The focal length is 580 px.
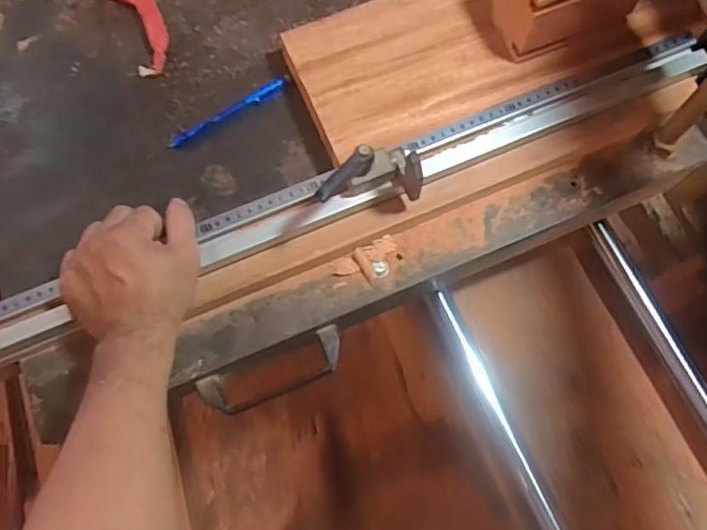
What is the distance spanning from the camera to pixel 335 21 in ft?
1.922

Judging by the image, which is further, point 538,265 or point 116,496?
point 538,265

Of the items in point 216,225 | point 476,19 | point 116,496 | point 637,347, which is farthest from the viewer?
point 637,347

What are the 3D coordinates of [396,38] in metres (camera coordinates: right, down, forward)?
(0.043, -0.223, 0.583)

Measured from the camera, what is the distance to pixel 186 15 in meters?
0.644

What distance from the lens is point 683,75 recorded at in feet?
1.870

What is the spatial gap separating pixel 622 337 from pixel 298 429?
847 millimetres

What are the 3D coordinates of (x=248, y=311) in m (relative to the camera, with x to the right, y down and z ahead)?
(-0.096, 0.043, 0.534)

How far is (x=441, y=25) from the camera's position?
585 mm

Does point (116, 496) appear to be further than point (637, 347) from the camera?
No

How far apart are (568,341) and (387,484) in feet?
2.500

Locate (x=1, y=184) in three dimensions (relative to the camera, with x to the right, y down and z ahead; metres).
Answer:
(-0.342, -0.078, 0.572)

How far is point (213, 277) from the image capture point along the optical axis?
50.7 centimetres

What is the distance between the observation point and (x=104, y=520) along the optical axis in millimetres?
330

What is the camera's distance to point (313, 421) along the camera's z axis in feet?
4.334

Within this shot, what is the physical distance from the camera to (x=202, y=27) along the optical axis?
639 mm

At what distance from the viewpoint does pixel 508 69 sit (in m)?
0.562

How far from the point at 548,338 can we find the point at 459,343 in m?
0.109

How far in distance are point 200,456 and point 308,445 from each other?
0.819ft

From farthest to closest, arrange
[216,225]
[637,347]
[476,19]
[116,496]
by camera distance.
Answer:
1. [637,347]
2. [476,19]
3. [216,225]
4. [116,496]

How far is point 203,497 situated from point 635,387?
0.989m

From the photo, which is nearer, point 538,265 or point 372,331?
point 538,265

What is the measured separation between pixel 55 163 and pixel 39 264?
10.7cm
